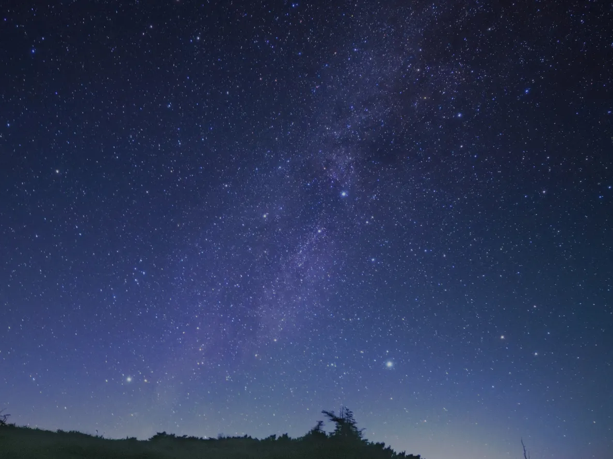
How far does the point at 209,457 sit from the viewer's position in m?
12.4

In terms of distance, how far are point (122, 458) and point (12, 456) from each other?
2586mm

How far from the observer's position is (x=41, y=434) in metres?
12.3

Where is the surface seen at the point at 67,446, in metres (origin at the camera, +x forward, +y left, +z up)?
(11.36, 6.63, -6.15)

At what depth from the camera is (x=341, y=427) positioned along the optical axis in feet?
51.2

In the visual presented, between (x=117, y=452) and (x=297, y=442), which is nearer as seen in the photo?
(x=117, y=452)

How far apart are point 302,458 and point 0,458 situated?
26.2 ft

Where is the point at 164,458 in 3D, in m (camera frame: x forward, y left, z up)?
(11.60, 4.01, -6.59)

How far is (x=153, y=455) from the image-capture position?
11.8m

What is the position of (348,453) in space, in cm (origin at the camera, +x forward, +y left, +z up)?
(1381, -137, -760)

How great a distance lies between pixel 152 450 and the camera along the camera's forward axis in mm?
12278

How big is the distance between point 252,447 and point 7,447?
6.94 metres

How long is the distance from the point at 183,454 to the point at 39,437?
4.12 metres

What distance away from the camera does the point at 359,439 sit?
49.7 ft

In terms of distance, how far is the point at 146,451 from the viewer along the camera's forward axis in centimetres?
1211

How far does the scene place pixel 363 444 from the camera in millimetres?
14883

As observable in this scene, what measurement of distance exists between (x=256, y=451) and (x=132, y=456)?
3.92 metres

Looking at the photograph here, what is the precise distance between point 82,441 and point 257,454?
5.25 m

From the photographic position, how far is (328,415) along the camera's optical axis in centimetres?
1595
